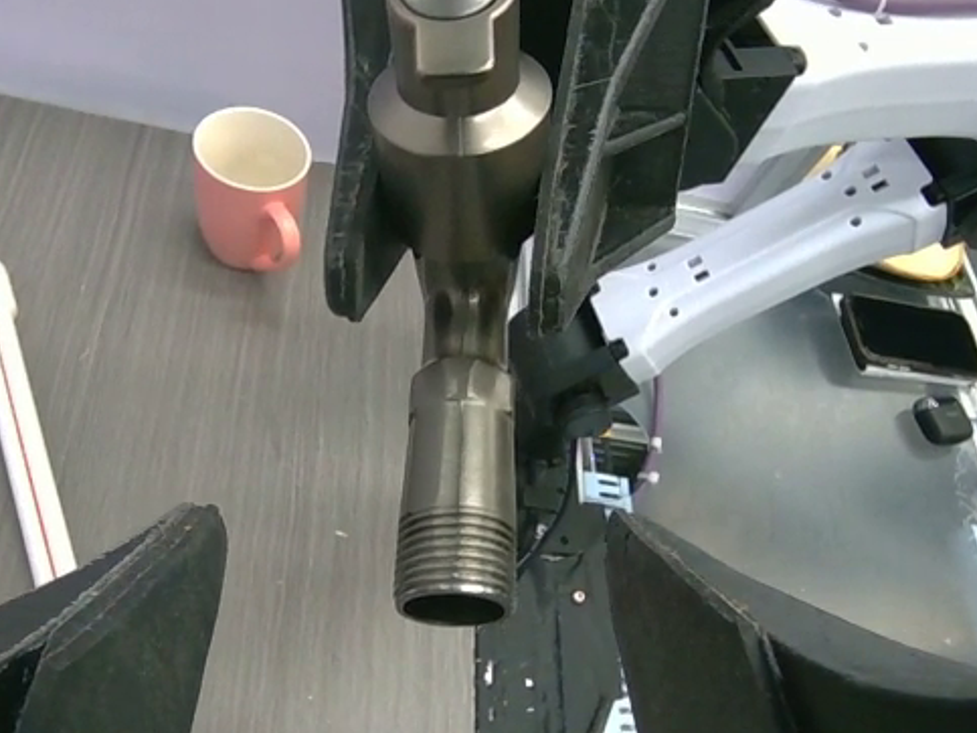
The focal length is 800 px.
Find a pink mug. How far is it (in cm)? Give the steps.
Location: (251, 156)
Endpoints: (251, 108), (251, 270)
Size in the image = 270 - 108 = 162 px
Physical size ≈ 11.9 cm
Depth = focal length × physical size / size in the image = 800 × 11.9 / 162 = 58.8 cm
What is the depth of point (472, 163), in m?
0.12
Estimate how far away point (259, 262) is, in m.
0.62
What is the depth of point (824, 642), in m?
0.09
